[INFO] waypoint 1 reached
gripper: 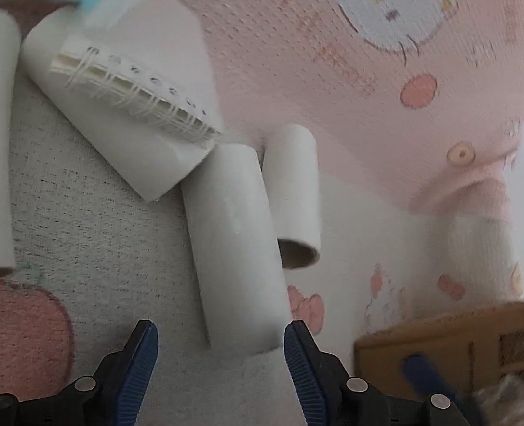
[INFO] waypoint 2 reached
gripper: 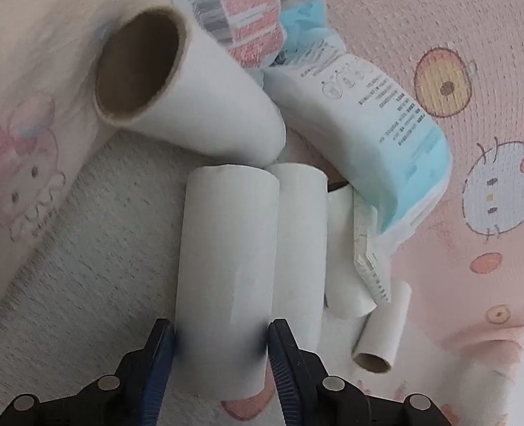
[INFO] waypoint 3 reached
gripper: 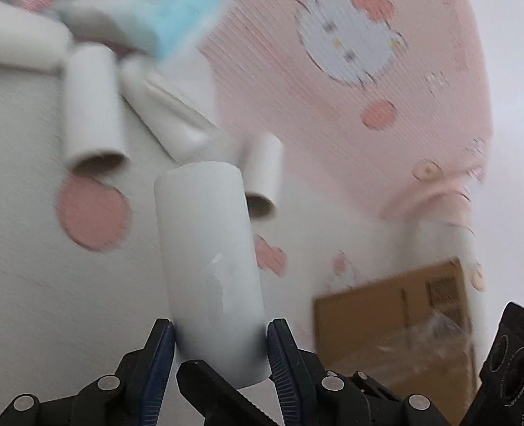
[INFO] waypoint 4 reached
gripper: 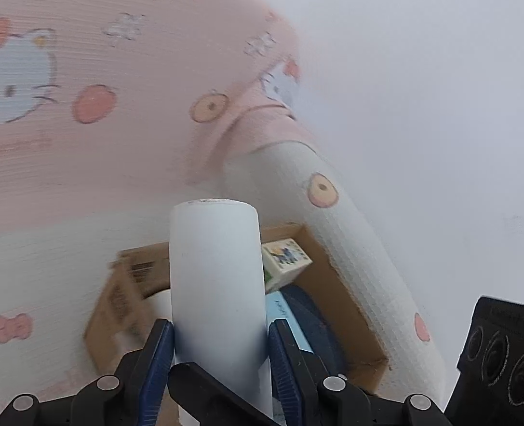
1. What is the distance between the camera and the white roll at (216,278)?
0.11 metres
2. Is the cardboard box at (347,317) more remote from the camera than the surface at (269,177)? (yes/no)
No
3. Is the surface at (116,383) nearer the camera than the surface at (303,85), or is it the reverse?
The surface at (116,383)
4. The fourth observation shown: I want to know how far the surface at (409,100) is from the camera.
0.50 metres
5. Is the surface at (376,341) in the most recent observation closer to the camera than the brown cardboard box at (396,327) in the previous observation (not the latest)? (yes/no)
No
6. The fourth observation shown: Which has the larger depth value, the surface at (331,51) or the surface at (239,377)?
The surface at (331,51)
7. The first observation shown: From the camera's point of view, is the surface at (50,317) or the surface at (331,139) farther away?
The surface at (331,139)
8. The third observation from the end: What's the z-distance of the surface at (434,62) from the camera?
0.21 metres
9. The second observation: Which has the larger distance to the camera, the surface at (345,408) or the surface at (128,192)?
The surface at (128,192)
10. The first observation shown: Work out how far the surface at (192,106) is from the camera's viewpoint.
0.12 metres
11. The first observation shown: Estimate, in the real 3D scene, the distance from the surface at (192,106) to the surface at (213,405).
0.15 metres
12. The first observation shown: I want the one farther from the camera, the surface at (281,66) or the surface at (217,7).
The surface at (281,66)
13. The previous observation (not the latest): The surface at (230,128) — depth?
0.34 metres
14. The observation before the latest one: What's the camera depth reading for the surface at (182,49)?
0.20 metres
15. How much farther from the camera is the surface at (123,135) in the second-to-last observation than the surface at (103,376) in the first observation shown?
0.11 metres
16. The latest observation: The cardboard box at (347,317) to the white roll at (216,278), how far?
0.36 metres
